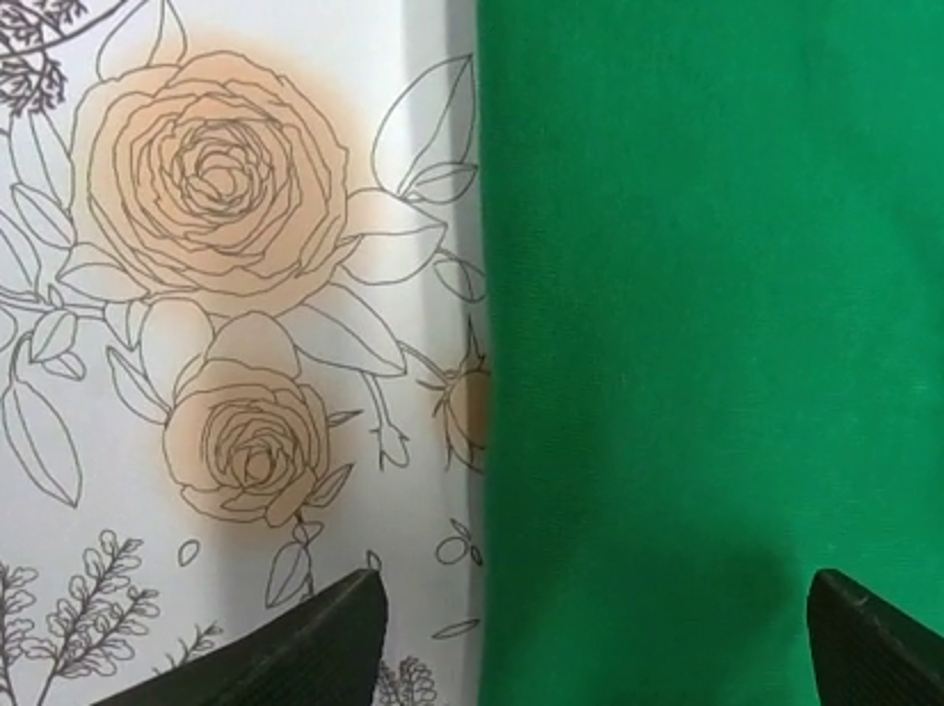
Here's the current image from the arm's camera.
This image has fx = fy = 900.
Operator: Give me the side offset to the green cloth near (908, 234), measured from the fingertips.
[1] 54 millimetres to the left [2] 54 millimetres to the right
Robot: [2]
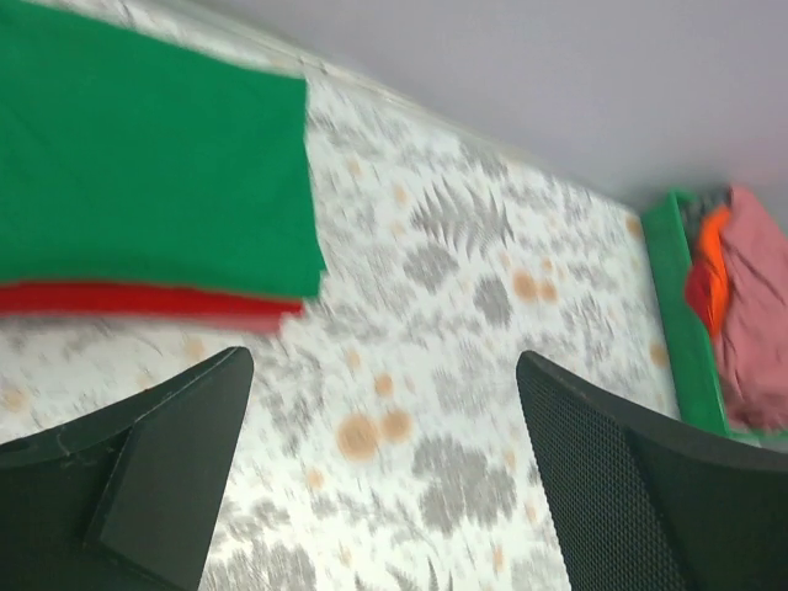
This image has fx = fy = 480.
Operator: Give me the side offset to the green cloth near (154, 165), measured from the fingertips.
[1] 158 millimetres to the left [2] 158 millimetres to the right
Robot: [1]
